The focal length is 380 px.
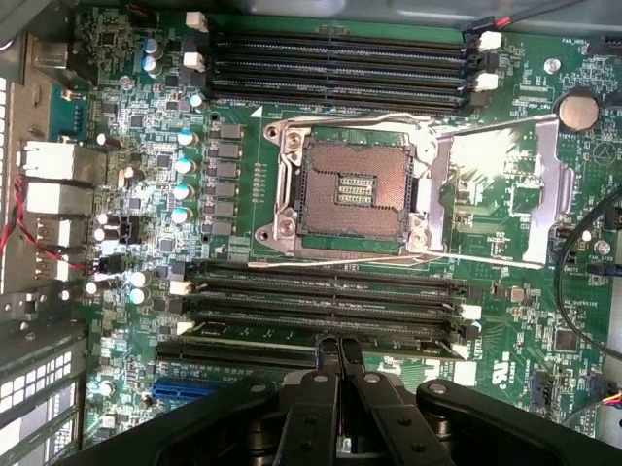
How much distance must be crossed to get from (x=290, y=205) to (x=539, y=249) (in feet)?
0.387

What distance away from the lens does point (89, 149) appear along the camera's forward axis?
0.645 ft

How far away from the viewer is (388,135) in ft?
0.670

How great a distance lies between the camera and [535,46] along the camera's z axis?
0.660ft

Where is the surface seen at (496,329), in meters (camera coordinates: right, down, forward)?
(0.101, 0.050, 0.206)

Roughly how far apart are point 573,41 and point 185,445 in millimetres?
253

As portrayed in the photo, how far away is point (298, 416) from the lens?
0.085 m

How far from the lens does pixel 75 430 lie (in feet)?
0.689

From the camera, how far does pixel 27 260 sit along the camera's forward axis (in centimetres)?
18.9

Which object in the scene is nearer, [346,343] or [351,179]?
[346,343]

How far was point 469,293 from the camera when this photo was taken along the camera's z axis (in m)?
0.191

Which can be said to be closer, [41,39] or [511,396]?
[41,39]

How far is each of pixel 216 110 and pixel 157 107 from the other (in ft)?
0.106

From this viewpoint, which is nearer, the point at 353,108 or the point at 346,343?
the point at 346,343

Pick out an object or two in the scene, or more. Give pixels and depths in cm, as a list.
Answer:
- ram [292,335]: 20.2 cm

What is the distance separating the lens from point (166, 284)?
21.1cm

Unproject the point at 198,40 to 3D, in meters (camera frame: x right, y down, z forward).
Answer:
(-0.056, -0.098, 0.189)

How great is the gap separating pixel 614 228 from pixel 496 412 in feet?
0.554
